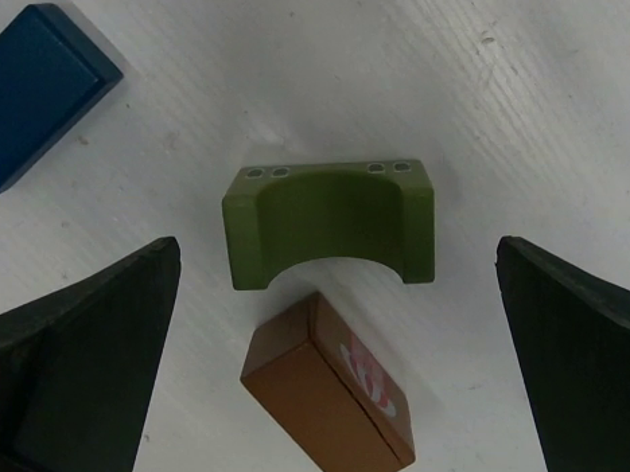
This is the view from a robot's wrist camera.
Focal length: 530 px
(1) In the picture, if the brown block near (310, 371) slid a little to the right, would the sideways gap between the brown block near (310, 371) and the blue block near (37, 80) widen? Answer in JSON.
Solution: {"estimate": "yes"}
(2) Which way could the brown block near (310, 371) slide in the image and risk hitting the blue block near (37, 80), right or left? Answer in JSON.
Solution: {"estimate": "left"}
